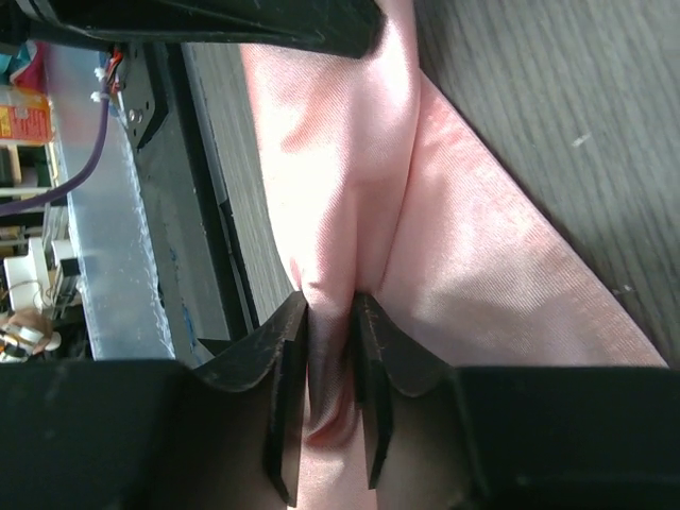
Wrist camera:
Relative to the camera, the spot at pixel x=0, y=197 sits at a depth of 2533 mm.
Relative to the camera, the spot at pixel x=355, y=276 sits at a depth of 134 mm.
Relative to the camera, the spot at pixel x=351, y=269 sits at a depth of 127 mm.
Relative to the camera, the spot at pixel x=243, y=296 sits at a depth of 261 mm.
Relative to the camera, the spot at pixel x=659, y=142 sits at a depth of 82 mm.
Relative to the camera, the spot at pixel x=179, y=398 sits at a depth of 41 mm.
